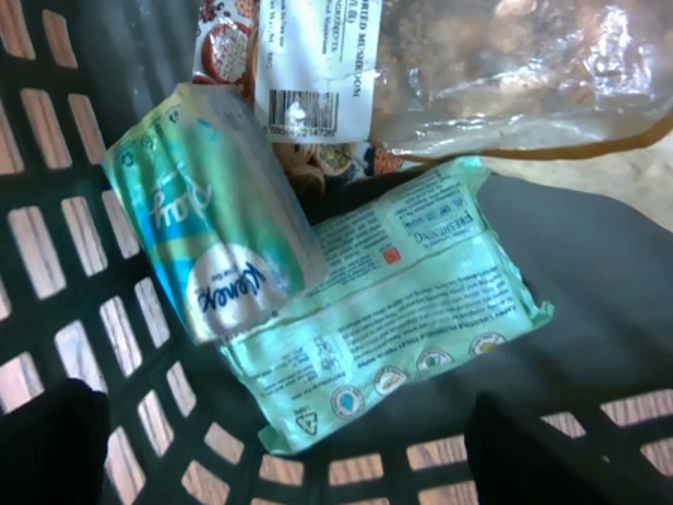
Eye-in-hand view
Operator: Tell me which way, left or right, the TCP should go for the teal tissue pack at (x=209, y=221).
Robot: left
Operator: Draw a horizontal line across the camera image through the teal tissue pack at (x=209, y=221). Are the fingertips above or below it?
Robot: below
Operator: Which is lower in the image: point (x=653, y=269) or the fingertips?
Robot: the fingertips
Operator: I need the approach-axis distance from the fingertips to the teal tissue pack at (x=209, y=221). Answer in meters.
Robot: 0.068 meters
